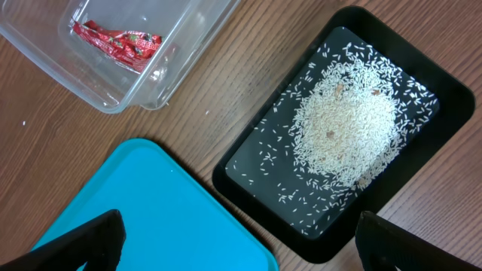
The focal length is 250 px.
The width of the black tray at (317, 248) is 197mm.
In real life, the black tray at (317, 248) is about 286mm long.
